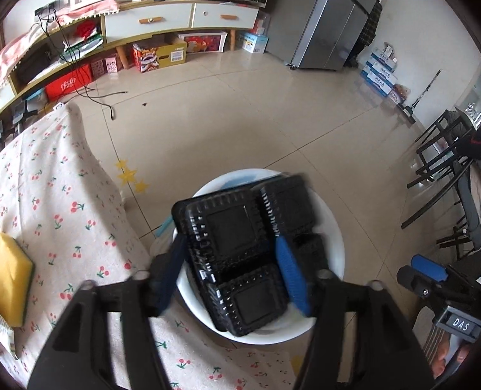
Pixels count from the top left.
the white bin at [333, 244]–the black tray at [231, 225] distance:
0.153 m
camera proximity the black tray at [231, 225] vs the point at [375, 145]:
the black tray at [231, 225]
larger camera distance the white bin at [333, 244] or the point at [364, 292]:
the white bin at [333, 244]
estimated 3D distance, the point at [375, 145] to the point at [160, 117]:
1.225 m
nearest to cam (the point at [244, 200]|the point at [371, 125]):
the point at [244, 200]
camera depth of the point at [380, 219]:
0.685 m
